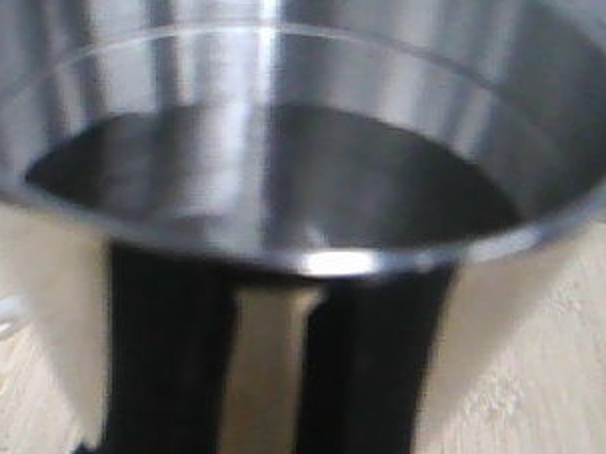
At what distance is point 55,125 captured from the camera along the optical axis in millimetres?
80

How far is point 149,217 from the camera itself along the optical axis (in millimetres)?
87

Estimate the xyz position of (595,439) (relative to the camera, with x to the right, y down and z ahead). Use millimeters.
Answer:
(67, 49, 238)

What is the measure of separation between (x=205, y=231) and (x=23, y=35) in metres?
0.02

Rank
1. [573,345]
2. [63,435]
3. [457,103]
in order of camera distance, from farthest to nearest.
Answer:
[573,345], [63,435], [457,103]

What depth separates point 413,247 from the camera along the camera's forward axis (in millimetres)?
78

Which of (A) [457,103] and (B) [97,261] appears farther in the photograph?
(A) [457,103]

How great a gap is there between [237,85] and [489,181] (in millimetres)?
24

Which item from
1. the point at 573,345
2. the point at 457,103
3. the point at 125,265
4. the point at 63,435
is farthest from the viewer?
the point at 573,345

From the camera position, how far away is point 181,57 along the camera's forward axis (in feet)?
0.28

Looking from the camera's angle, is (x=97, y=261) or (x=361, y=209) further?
(x=361, y=209)

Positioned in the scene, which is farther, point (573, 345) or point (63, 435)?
point (573, 345)

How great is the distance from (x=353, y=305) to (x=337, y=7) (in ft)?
0.14

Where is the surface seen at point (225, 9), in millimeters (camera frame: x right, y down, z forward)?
(-7, -19, 85)

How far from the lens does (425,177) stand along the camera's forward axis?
84mm

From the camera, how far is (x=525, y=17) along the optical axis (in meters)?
0.08

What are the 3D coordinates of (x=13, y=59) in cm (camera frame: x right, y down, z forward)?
(-2.2, -1.3, 7.4)

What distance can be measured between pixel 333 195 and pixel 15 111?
0.094ft

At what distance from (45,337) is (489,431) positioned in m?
0.19

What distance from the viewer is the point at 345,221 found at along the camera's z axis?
87 mm

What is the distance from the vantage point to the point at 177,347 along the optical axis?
53 mm

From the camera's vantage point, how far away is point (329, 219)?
87 mm
